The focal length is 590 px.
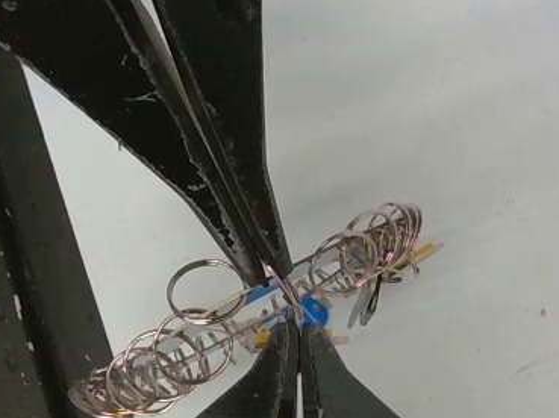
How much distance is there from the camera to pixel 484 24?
40.6 cm

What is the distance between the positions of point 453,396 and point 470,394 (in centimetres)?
1.0

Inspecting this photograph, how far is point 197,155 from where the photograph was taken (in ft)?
0.429

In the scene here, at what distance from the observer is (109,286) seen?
1.161ft

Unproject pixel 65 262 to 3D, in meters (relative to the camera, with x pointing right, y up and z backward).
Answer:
(-0.129, -0.033, -0.362)

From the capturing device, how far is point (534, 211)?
1.207ft

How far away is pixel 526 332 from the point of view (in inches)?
13.59

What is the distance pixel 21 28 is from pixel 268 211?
0.068 metres

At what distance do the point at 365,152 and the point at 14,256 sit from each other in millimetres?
225

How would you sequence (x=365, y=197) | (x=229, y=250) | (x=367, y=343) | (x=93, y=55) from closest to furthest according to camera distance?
(x=93, y=55) < (x=229, y=250) < (x=367, y=343) < (x=365, y=197)

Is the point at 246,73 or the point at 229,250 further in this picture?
the point at 229,250

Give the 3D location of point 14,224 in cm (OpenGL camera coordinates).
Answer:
(-16.3, -1.0, -37.1)

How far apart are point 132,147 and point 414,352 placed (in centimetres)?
25.9

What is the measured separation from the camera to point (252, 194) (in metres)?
0.143

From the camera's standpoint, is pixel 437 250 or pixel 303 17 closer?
pixel 437 250

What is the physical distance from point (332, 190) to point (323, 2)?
132 millimetres

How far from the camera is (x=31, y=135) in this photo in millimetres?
387

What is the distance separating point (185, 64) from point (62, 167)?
0.286 meters

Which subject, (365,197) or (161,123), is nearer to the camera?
(161,123)

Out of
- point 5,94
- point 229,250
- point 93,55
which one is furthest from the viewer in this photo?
point 5,94

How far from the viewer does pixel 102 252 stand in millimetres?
360

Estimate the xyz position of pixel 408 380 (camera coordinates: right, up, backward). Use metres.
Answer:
(0.076, -0.101, -0.336)

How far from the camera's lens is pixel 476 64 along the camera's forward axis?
39.7 centimetres
